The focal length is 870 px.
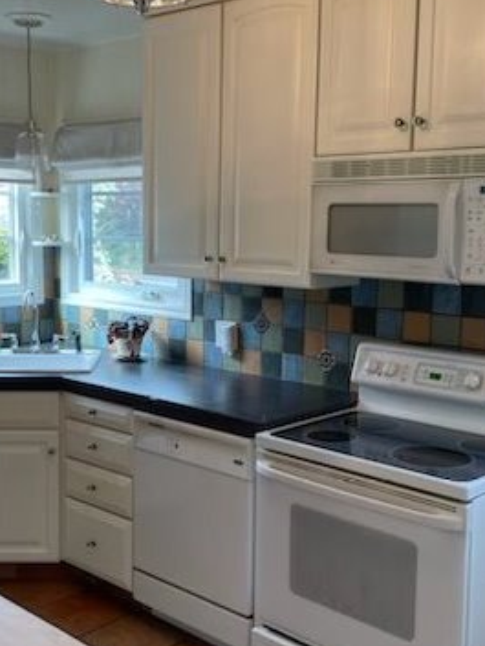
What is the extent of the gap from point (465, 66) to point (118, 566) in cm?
212

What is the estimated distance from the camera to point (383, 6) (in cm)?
263

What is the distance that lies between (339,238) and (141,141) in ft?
3.82

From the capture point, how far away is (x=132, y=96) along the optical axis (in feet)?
12.8

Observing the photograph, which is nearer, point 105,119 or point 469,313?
point 469,313

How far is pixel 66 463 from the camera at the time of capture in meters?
3.42

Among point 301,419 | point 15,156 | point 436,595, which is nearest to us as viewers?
point 436,595

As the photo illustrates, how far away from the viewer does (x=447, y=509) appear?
225cm

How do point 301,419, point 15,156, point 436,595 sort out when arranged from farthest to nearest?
point 15,156 > point 301,419 > point 436,595

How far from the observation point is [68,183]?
166 inches

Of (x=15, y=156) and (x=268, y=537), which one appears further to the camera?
(x=15, y=156)

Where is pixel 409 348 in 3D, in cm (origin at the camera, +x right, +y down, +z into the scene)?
(54, 8, 288)

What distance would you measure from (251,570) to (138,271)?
1.67 meters

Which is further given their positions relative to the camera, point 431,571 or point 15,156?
point 15,156

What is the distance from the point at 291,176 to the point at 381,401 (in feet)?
2.68

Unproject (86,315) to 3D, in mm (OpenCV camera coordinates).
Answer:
(-763, -36, 4214)

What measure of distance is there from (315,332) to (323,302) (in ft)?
0.38

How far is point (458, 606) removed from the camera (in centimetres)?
228

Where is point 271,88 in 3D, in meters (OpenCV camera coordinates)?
(0.10, -0.79, 2.95)

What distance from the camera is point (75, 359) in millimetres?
3761

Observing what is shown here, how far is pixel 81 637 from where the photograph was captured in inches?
122

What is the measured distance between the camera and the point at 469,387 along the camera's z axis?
2.71 meters

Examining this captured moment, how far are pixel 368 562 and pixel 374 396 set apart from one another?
689 mm
